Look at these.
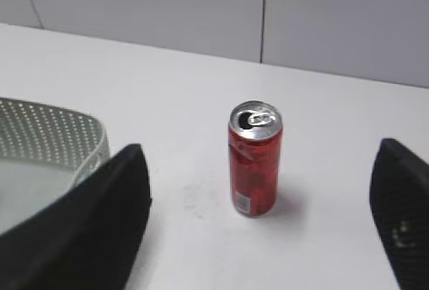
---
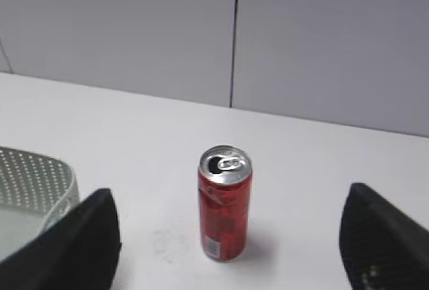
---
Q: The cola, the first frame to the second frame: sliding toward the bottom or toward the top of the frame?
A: Toward the bottom.
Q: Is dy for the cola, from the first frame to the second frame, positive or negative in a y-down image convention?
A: Positive.
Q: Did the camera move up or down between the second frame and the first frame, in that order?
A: Down.
